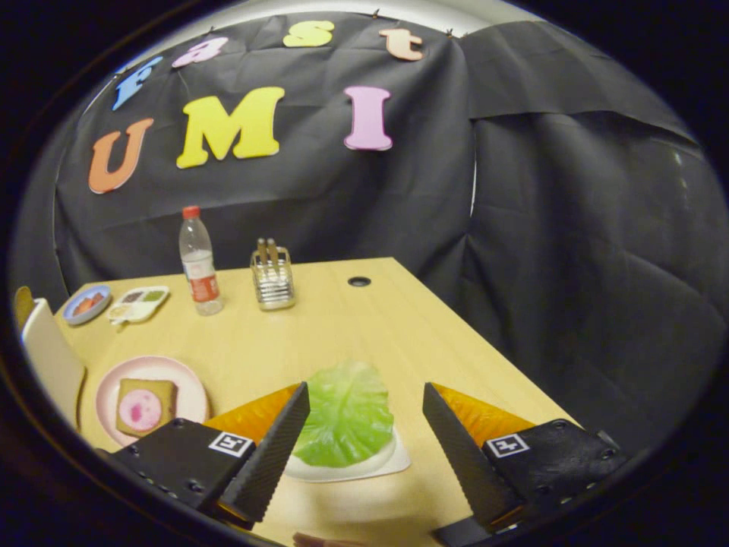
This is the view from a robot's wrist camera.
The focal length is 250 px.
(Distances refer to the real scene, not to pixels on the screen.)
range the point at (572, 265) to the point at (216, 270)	1.09 m
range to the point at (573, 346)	0.45 m
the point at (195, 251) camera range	0.36 m
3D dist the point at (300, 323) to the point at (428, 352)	0.23 m
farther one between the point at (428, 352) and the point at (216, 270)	the point at (216, 270)
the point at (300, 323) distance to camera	0.42 m
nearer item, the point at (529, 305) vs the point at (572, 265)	the point at (572, 265)
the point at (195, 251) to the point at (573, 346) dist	0.92 m
